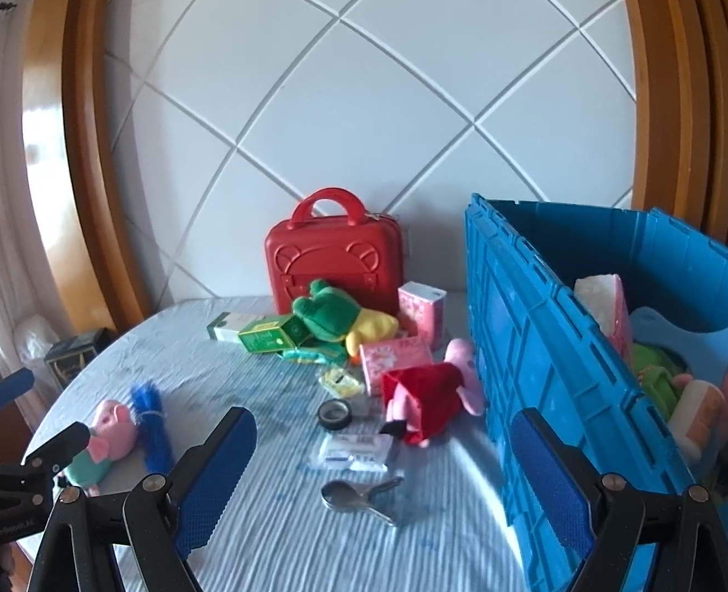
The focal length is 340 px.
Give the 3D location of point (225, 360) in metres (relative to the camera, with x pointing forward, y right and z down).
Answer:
(0.692, -0.304, 0.137)

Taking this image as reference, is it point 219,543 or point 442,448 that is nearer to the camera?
point 219,543

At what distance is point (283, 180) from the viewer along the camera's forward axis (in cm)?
81.2

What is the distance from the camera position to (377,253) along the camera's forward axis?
0.661 meters

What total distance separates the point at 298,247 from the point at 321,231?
0.059 meters

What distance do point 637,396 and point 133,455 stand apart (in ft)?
2.199

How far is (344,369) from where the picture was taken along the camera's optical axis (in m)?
0.624

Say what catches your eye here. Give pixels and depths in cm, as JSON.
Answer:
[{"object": "striped pale-blue cloth", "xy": [308, 572], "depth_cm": 29.2}, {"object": "white quilted wall panel", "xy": [364, 75], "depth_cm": 67.2}, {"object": "blue crate", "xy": [584, 379], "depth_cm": 15.1}, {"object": "small pig plush", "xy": [106, 443], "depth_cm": 40.7}, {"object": "blue brush", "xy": [150, 423], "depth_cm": 48.1}, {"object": "red case", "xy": [333, 255], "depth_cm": 68.0}]

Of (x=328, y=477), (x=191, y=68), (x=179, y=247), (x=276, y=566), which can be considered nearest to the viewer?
(x=276, y=566)

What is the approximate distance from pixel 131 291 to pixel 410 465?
3.180ft

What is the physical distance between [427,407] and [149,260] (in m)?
0.999

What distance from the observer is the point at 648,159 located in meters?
0.542

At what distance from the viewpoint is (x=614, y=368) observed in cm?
13.2

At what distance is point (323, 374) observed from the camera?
619 millimetres

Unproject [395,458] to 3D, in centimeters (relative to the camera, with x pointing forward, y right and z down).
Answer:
(43.7, 4.2, 22.6)

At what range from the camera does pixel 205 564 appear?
0.292 m

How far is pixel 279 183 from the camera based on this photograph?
816 mm

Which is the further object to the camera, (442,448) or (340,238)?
(340,238)
